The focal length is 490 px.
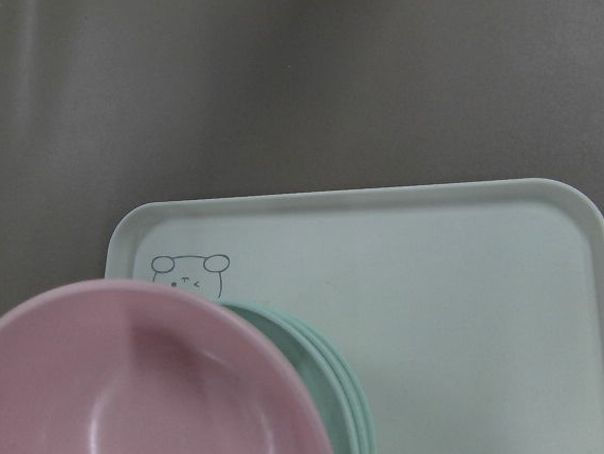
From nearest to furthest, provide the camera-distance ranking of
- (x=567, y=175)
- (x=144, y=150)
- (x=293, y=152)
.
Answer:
(x=567, y=175), (x=293, y=152), (x=144, y=150)

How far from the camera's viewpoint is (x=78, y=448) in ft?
0.652

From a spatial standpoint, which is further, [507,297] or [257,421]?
[507,297]

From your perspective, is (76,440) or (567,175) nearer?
(76,440)

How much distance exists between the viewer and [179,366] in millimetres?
199

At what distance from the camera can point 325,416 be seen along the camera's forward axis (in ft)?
0.888

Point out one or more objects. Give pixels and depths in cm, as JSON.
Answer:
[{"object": "green rims", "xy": [349, 406], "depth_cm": 26.7}, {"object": "pink bowl", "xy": [131, 396], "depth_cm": 20.1}]

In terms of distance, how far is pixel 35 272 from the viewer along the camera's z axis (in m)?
0.372

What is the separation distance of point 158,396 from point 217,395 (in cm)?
2.5

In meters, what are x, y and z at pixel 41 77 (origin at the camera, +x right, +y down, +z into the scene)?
(-0.224, -0.128, 0.415)

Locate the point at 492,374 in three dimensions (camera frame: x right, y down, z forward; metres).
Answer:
(0.102, 0.079, 0.264)

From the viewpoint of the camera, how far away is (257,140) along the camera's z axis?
33.9cm

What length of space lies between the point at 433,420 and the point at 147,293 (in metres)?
0.173

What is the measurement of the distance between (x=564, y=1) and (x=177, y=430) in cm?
31.9

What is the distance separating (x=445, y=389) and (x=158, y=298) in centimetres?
16.8

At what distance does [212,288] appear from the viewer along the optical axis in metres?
0.323

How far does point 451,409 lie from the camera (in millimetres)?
266

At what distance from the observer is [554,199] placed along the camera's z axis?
270mm
